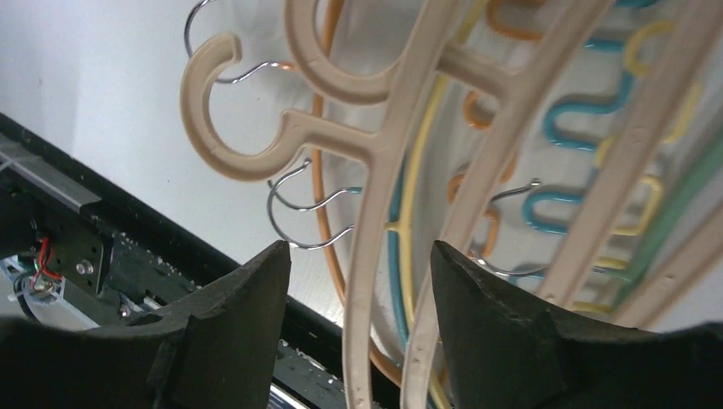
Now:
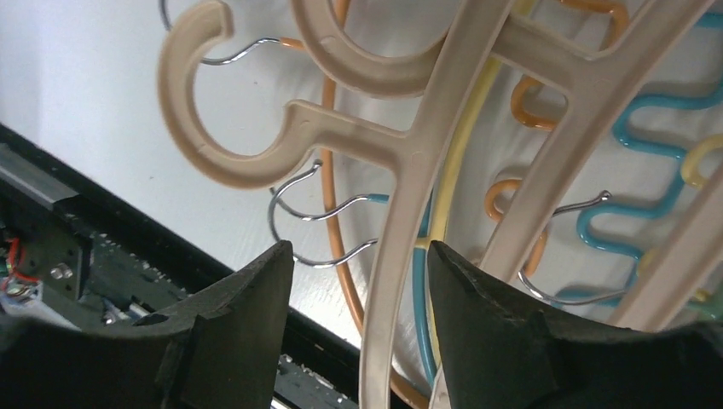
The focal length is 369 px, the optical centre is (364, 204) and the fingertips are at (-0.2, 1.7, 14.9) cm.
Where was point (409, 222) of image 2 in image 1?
[380, 207]
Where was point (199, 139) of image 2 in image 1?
[212, 142]
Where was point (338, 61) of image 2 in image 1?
[323, 79]
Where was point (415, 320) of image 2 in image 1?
[391, 293]
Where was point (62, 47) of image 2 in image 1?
[98, 73]
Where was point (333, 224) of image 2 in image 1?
[322, 212]
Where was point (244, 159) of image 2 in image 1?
[248, 158]
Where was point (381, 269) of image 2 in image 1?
[359, 248]
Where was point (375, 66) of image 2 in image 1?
[351, 82]
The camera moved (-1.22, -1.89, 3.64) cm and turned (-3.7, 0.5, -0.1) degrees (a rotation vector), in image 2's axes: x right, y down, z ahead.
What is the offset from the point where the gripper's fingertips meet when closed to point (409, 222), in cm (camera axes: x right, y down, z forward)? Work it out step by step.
Same point in image 1: (380, 207)
Lens distortion: small
Corrected for the turn = (380, 207) rotated by (3.7, -0.5, 0.1) degrees = (377, 183)
Shift in y = 183 - 222 = -39 px
Pixels from centre = 183 - 204 = -21 px
Depth = (focal length · move down - pixels from centre · move ahead) / shift = (369 · (-1.89) - (-21) · 3.64) / (-39) = (-697.41 - (-76.44)) / (-39) = -620.97 / (-39) = 15.9 cm
Right of the camera = (x - centre x) · depth / focal length = (409 - 364) · 15.9 / 369 = 1.9 cm
Down from the camera = (y - centre y) · depth / focal length = (222 - 204) · 15.9 / 369 = 0.8 cm
From the fingertips = (right, down, depth) - fingertips = (1.9, 0.8, 15.9) - (-0.2, 1.7, 14.9) = (2.1, -0.9, 1.0) cm
Would closing now pinch that exact spot? maybe
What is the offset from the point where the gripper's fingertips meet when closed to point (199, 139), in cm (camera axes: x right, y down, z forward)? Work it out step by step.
Same point in image 1: (212, 142)
Lens distortion: small
Corrected for the turn = (212, 142) rotated by (3.7, -0.5, 0.1) degrees = (206, 117)
Shift in y = 117 - 139 = -22 px
Pixels from centre = 117 - 204 = -87 px
Depth = (focal length · move down - pixels from centre · move ahead) / shift = (369 · (-1.89) - (-87) · 3.64) / (-22) = (-697.41 - (-316.68)) / (-22) = -380.73 / (-22) = 17.3 cm
Right of the camera = (x - centre x) · depth / focal length = (199 - 364) · 17.3 / 369 = -7.7 cm
Down from the camera = (y - centre y) · depth / focal length = (139 - 204) · 17.3 / 369 = -3.0 cm
From the fingertips = (right, down, depth) - fingertips = (-7.7, -3.0, 17.3) - (-0.2, 1.7, 14.9) = (-7.5, -4.7, 2.4) cm
Would closing now pinch that exact spot? no
